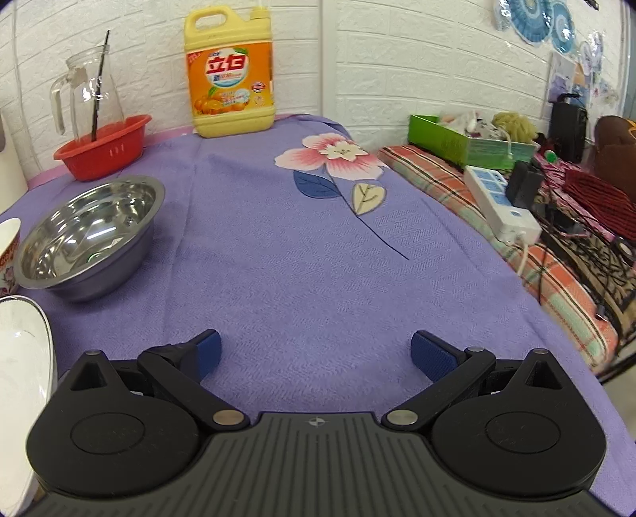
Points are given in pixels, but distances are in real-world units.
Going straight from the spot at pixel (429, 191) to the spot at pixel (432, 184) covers 15 mm.
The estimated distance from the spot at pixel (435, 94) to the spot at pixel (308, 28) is 360 mm.
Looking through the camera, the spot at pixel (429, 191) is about 497 mm away.
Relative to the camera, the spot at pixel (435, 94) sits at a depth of 624 mm.
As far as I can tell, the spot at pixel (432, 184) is 496 mm from the camera.
